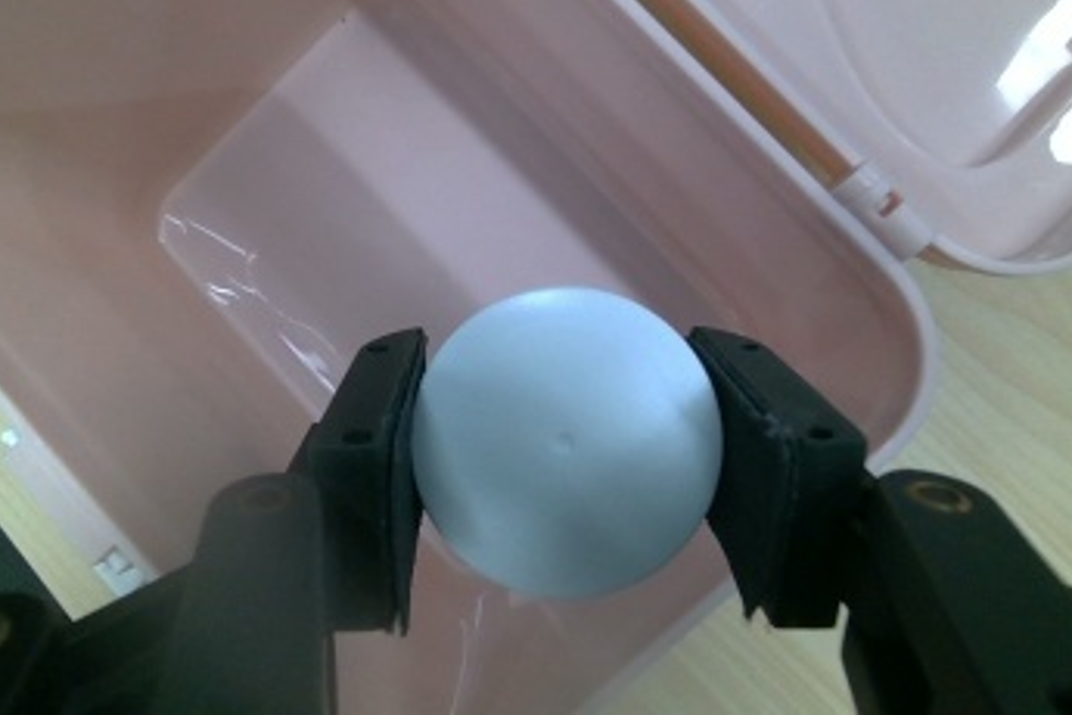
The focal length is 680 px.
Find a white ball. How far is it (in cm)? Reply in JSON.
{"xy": [567, 418], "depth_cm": 8.5}
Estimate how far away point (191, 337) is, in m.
0.25
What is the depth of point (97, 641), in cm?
6.0
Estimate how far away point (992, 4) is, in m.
0.24
